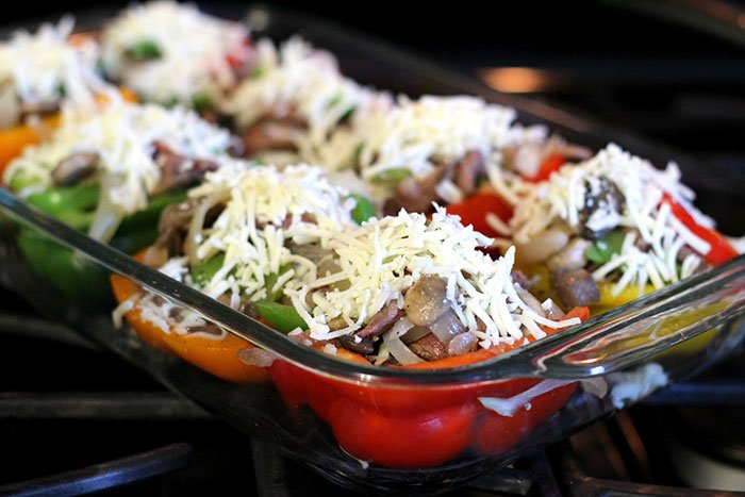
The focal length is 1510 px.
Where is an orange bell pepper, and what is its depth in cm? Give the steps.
Position in the image: (191, 344)
Endpoints: (114, 295), (264, 380)
Span in the image = √((264 - 114)² + (380 - 295)²) = 172 px
Actual span ≈ 5.9 cm
Distance from the camera = focal length × actual span / span in the image = 1510 × 5.9 / 172 = 51.8 cm
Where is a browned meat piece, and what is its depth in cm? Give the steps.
Position in the image: (178, 168)
Endpoints: (155, 162), (215, 169)
Span in the image = √((215 - 155)² + (169 - 162)²) = 60 px
Actual span ≈ 2.5 cm
Distance from the camera = focal length × actual span / span in the image = 1510 × 2.5 / 60 = 62.9 cm
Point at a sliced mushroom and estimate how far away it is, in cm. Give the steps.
Position in the image: (175, 227)
Endpoints: (166, 252), (187, 200)
Span in the image = √((187 - 166)² + (252 - 200)²) = 56 px
Actual span ≈ 2.1 cm
Distance from the camera = focal length × actual span / span in the image = 1510 × 2.1 / 56 = 56.6 cm
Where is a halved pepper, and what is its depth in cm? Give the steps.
Position in the image: (419, 413)
Endpoints: (285, 400), (557, 410)
Span in the image = √((557 - 285)² + (410 - 400)²) = 272 px
Actual span ≈ 8.6 cm
Distance from the camera = focal length × actual span / span in the image = 1510 × 8.6 / 272 = 47.7 cm
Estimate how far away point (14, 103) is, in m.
0.713
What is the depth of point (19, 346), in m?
0.636
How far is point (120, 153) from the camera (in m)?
0.630
